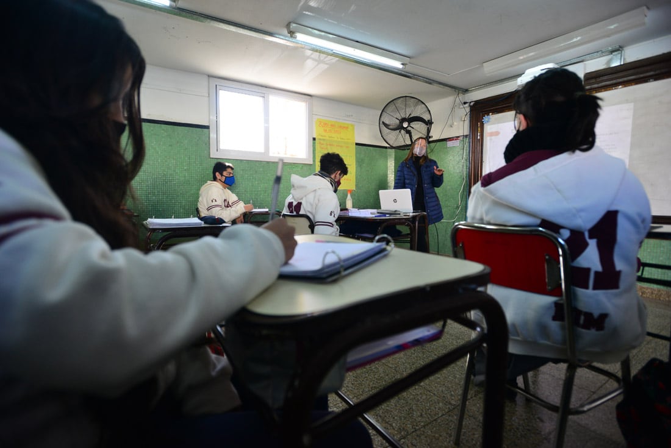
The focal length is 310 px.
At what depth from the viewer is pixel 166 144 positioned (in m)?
3.67

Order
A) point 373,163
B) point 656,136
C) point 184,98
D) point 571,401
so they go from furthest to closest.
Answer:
point 373,163
point 184,98
point 656,136
point 571,401

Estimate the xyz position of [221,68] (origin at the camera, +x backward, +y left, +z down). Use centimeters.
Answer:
(-363, 133, -181)

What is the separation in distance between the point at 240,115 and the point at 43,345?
4.32 m

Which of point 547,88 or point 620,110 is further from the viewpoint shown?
point 620,110

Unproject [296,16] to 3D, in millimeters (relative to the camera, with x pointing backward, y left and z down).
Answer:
(-2639, 329, -1764)

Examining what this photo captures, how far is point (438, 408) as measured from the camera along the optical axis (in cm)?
128

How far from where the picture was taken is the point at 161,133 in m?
3.64

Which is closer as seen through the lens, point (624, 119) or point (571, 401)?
point (571, 401)

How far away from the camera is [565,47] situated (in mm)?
3010

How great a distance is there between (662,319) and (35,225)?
3.43 m

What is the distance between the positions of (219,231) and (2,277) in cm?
216

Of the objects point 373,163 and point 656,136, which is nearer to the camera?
point 656,136

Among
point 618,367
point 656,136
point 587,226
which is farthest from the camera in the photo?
point 656,136

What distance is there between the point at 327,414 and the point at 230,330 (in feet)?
0.77

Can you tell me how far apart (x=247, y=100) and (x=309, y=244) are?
401cm

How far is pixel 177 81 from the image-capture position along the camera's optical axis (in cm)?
371

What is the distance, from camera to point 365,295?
42 cm

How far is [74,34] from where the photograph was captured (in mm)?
397

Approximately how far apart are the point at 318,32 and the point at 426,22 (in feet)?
3.14

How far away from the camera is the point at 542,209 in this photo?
2.77 ft

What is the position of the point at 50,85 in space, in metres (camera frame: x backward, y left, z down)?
(-0.38, 0.35, -0.17)

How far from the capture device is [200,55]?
3303 mm
